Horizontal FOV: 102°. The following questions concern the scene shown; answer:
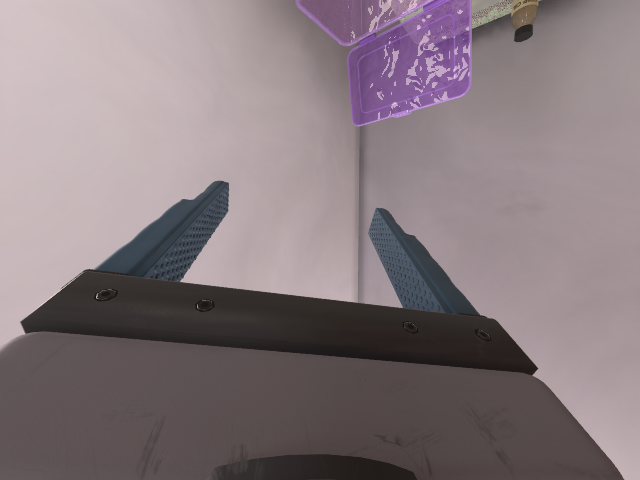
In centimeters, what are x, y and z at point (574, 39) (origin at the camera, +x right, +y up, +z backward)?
(52.9, 41.7, -54.1)

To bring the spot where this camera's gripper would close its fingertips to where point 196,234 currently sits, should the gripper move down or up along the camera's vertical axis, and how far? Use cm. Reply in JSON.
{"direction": "down", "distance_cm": 2.1}

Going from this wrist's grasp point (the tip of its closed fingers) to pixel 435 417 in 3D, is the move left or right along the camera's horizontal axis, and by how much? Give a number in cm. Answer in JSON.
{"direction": "right", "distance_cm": 3.7}

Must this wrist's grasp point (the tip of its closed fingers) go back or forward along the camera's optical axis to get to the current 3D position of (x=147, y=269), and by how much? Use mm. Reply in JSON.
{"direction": "back", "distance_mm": 113}

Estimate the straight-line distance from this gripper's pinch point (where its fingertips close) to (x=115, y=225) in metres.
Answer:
0.321

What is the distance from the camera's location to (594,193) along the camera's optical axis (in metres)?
0.533

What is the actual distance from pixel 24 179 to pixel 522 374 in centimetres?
47.2

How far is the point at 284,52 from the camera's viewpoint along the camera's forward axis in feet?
1.969

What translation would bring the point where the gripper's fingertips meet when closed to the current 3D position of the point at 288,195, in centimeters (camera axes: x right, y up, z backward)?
(-6.2, 8.3, -42.1)

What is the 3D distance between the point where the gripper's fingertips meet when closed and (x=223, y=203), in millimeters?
59

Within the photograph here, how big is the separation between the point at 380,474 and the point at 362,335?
3.2 centimetres

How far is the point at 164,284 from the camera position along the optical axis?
0.240ft

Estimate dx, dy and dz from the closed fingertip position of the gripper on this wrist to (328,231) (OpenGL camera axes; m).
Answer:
(0.038, 0.000, -0.550)

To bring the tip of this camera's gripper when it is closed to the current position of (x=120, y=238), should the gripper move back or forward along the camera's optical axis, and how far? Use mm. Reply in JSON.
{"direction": "forward", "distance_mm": 168}

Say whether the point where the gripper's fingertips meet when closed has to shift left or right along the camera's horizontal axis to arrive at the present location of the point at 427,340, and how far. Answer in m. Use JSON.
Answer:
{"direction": "right", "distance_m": 0.044}

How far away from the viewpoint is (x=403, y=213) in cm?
78.6

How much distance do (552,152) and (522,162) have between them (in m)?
0.053

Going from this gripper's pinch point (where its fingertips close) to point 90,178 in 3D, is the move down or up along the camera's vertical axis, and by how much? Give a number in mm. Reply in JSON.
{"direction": "up", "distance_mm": 58}

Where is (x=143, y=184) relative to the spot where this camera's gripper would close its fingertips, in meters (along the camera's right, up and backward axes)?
(-0.253, 0.060, -0.187)

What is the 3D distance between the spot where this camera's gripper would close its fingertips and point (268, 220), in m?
0.390
